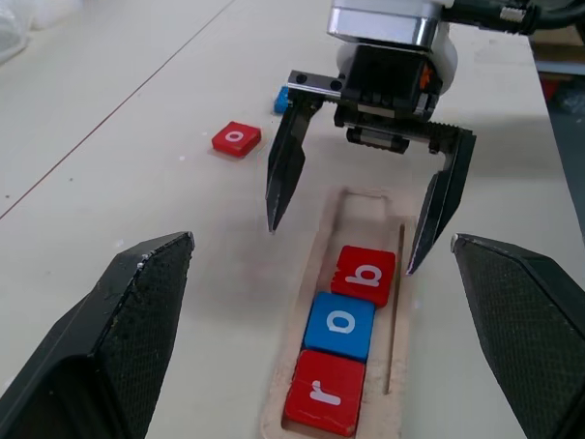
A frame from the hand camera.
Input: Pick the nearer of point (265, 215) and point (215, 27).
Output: point (265, 215)
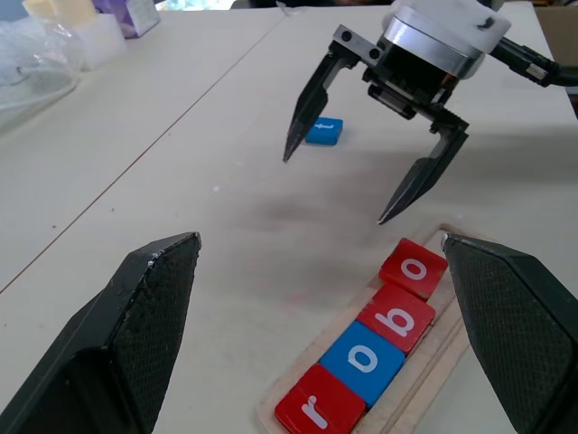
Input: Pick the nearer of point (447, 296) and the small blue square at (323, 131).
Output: point (447, 296)
